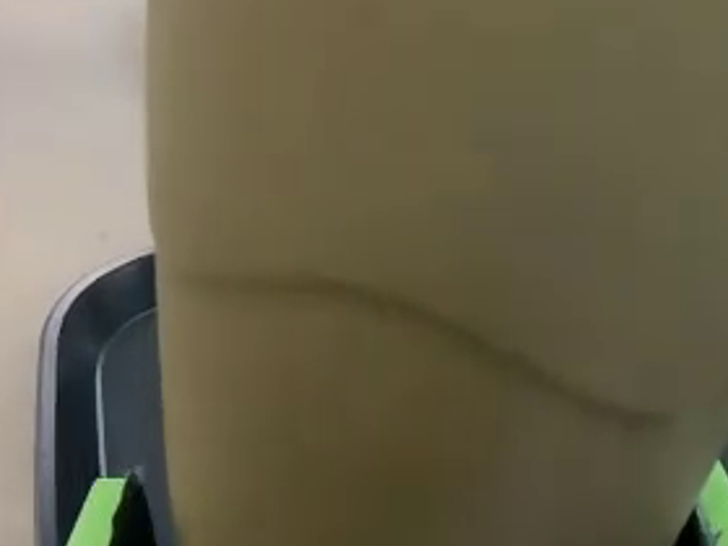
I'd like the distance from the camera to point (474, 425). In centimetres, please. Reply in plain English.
Seen from the camera, point (474, 425) lies at a depth of 7.9 centimetres.
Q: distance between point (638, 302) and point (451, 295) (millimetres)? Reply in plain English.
Straight-line distance, point (638, 302) to point (451, 295): 15 millimetres.
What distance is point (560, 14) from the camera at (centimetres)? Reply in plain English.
The camera sees point (560, 14) at a depth of 6.0 centimetres.
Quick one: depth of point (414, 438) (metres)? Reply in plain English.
The distance from the camera to point (414, 438) is 0.081 metres.
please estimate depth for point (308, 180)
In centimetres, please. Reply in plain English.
The camera is separated from point (308, 180) by 7.4 centimetres.
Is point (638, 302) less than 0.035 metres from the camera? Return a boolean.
False
